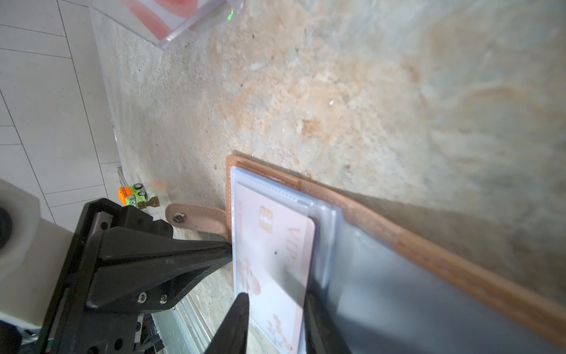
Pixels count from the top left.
Is it the case that the surface at <116, 150> is closer to the camera than the surface at <320, 339>? Nope.
Work out whether the surface at <140, 314> or the surface at <354, 55> is the more distant one. Use a full sentence. Comparing the surface at <354, 55> and the surface at <140, 314>, the more distant object is the surface at <140, 314>.
Check which of the surface at <317, 107> and the surface at <48, 180> is farther from the camera. Use a full sentence. Seen from the camera, of the surface at <317, 107> and the surface at <48, 180> the further one is the surface at <48, 180>.
The surface at <322, 59> — depth? Use a full sentence. The distance between the lens and the surface at <322, 59> is 7.2 cm.
How much distance lies between the surface at <317, 107> and the surface at <116, 150>, point to point? Use a full sentence. Taking depth into account, the surface at <317, 107> and the surface at <116, 150> are 69.7 cm apart.
